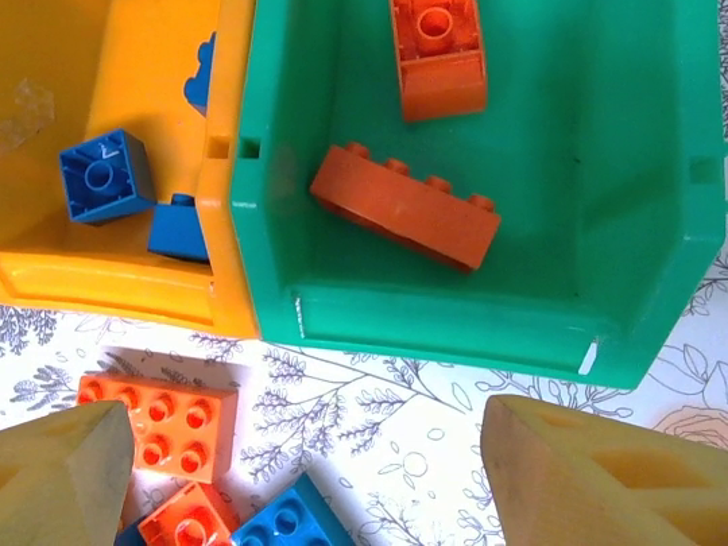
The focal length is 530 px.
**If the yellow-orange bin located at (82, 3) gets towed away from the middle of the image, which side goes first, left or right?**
left

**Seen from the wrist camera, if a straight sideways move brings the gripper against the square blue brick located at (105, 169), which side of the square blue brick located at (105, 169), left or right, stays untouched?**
left

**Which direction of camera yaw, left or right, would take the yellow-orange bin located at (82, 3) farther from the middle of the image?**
right

